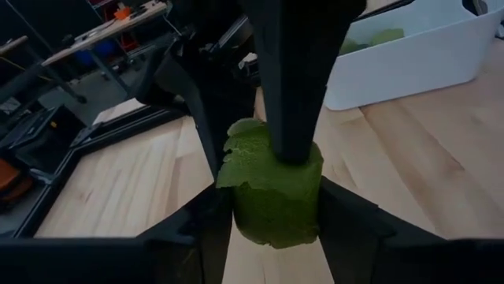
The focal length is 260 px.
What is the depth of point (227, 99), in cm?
15.3
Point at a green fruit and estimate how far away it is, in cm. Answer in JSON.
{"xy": [276, 186], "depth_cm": 9.2}
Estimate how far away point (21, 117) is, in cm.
288.4
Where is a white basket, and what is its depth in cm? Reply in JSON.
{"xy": [431, 60], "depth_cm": 27.5}
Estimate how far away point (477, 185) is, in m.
0.213
